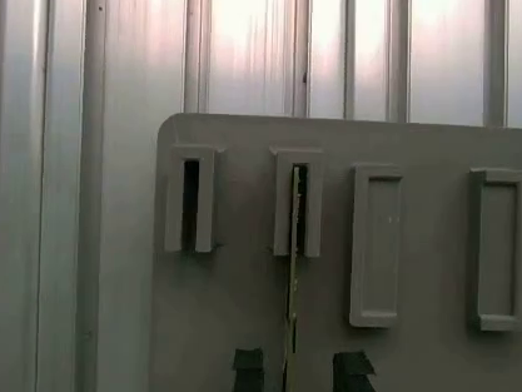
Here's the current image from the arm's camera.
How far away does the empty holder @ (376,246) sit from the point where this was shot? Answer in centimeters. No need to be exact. The camera is 18 centimeters from the empty holder @ (376,246).
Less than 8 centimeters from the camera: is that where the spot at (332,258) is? no
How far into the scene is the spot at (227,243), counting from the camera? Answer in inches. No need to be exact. It's 7 inches away.
